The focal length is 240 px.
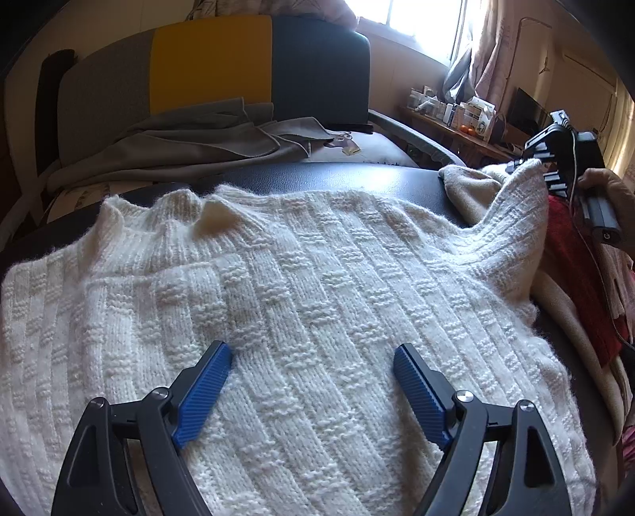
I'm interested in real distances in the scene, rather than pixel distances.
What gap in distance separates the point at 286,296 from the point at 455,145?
3.851 ft

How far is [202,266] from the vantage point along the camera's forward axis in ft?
0.434

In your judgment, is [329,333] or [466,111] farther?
[466,111]

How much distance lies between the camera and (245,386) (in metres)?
0.098

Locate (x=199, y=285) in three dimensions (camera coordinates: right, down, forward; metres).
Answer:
(-0.062, 0.007, 0.124)

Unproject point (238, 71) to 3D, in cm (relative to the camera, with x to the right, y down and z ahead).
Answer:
(-22.0, -59.6, 50.6)

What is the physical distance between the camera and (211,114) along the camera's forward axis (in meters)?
0.486

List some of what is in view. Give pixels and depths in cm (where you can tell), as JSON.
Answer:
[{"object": "cluttered wooden table", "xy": [457, 119], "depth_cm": 87.2}, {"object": "white cable-knit sweater", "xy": [302, 302]}]

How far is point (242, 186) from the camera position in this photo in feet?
0.772

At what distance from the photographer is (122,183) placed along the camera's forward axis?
376mm

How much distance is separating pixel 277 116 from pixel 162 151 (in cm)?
37.1

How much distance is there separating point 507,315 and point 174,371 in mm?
211

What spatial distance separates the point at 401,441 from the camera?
84mm

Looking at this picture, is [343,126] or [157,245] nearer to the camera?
[157,245]

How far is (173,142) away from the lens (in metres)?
0.432

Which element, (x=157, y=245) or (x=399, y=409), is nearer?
(x=399, y=409)

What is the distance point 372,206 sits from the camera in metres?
0.184

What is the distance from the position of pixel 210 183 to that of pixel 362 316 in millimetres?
216
